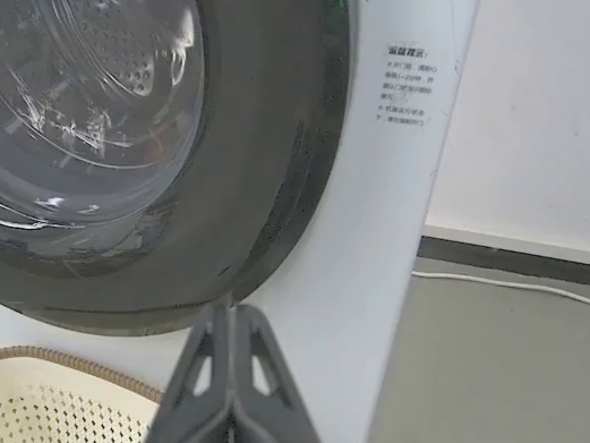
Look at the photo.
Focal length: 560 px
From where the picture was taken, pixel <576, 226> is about 95.0 centimeters away.
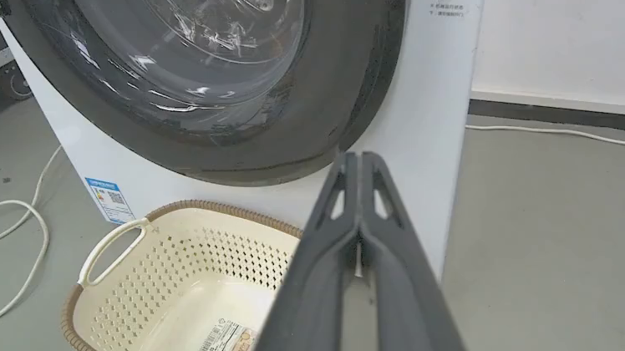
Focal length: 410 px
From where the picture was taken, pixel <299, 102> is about 41.3 centimeters away.
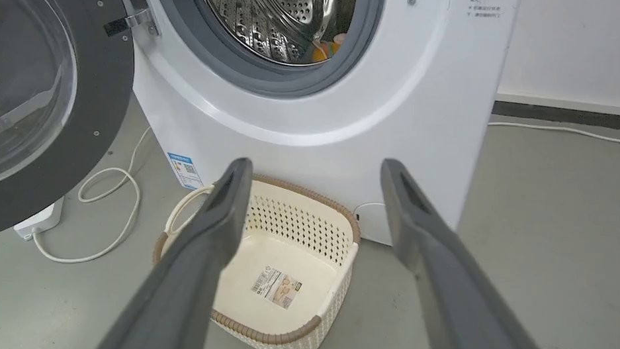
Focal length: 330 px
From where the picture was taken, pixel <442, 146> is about 42.1 centimeters away.
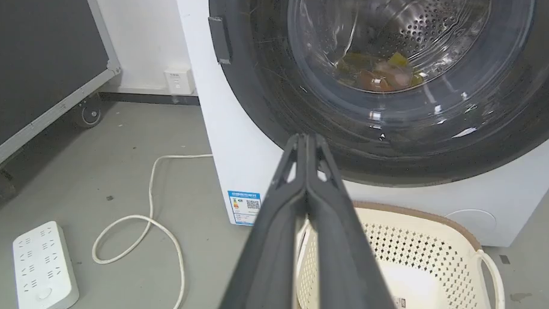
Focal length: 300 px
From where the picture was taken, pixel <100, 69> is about 108.8 centimeters away.
